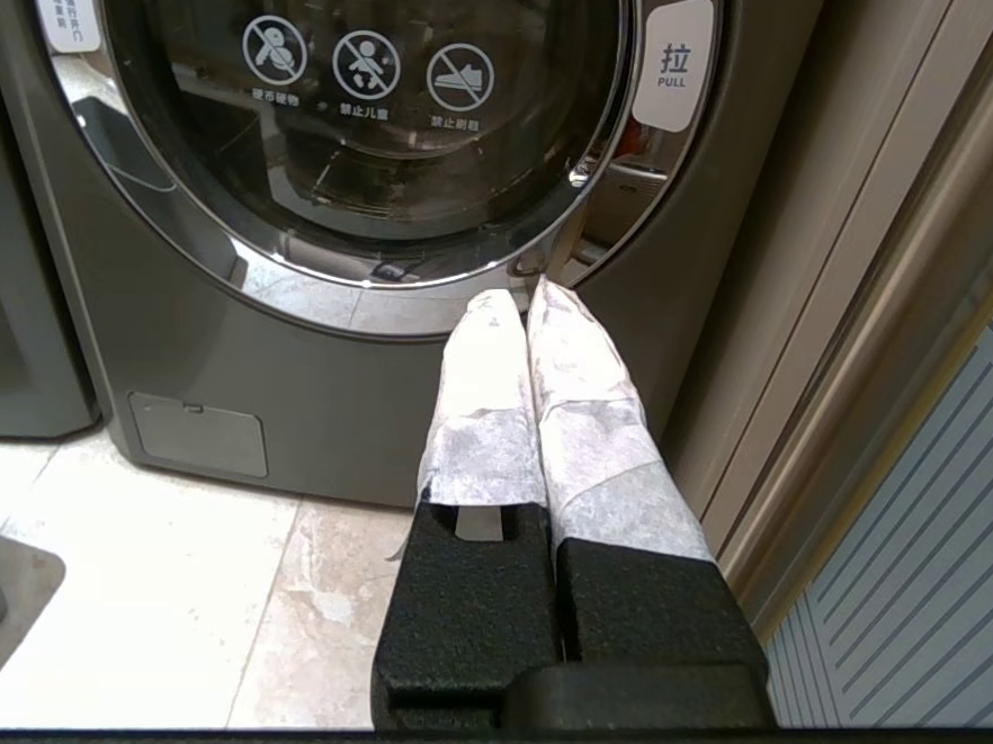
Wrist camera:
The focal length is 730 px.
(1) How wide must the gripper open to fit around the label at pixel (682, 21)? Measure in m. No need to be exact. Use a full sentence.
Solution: A grasp on the label at pixel (682, 21) requires a jaw opening of about 0.05 m.
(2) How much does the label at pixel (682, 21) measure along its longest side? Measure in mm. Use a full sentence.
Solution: End to end, the label at pixel (682, 21) spans about 95 mm.
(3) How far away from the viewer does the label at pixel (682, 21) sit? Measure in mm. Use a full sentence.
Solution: The label at pixel (682, 21) appears at a camera distance of 548 mm.
